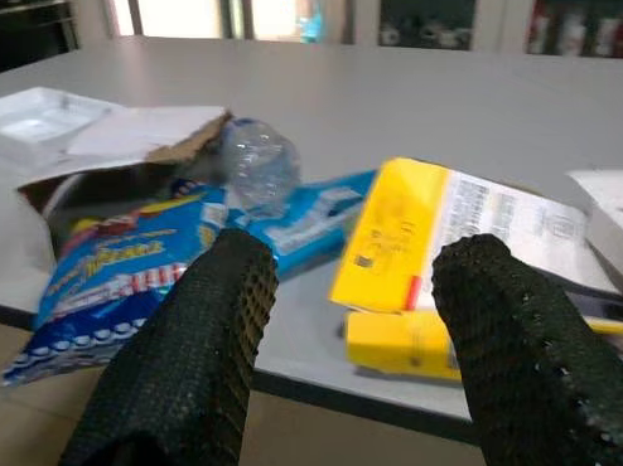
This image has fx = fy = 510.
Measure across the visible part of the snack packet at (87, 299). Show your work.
True size ~ 12.7 cm
Edges: (15, 384), (174, 200)
Apparent size = sqrt((174 - 15)**2 + (384 - 200)**2) = 243 px
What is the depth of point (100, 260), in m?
0.243
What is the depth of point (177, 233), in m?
0.262
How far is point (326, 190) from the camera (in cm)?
33.8
